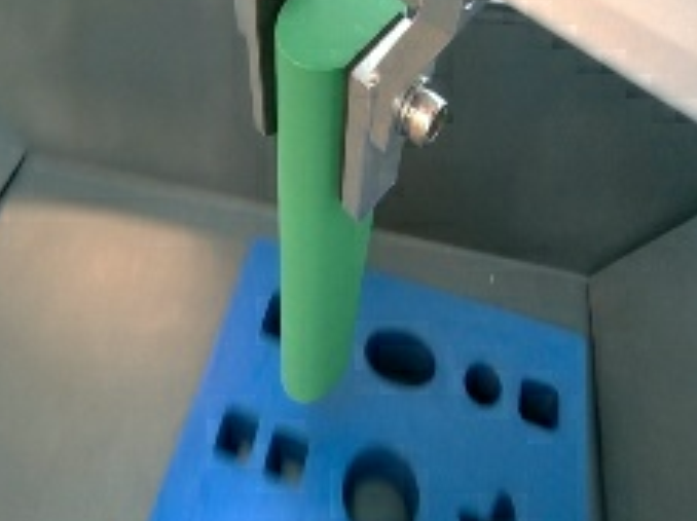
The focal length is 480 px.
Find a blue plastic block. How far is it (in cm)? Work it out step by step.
Pixel: (442, 488)
Edge pixels: (180, 442), (590, 442)
Span in pixels = 590 - 180 = 410 px
True span ~ 24.0 cm
Depth = focal length * true span / span in pixels = 480 * 24.0 / 410 = 28.1 cm
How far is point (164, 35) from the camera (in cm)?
38.4
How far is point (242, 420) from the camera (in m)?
0.307
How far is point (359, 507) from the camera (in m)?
0.310
